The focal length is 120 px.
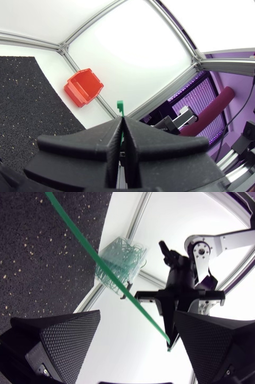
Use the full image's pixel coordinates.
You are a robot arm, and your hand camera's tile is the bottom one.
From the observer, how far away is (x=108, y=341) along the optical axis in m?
0.563

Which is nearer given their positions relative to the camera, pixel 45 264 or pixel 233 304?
pixel 45 264

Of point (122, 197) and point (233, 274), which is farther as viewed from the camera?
point (233, 274)

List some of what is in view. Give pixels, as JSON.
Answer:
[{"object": "strap", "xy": [106, 272]}, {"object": "transparent bin", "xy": [123, 260]}]

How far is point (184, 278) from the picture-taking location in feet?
0.635

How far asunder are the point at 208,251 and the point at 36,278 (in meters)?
0.338

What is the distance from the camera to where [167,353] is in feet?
1.930

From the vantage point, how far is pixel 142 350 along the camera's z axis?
1.884 feet

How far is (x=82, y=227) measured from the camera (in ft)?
0.829

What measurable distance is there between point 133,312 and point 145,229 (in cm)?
50.7

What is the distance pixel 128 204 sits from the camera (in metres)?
0.439

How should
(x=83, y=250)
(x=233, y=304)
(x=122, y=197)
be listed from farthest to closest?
(x=233, y=304)
(x=122, y=197)
(x=83, y=250)

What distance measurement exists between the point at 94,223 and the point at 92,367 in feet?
1.882

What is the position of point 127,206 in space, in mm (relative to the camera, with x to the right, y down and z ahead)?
(-9, -355, 446)

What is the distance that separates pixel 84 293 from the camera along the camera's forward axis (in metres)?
0.510

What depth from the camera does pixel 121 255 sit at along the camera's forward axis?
1.594 feet

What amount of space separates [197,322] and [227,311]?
37.69 inches

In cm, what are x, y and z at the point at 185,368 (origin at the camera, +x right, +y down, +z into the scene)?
(32.7, 48.4, 54.2)
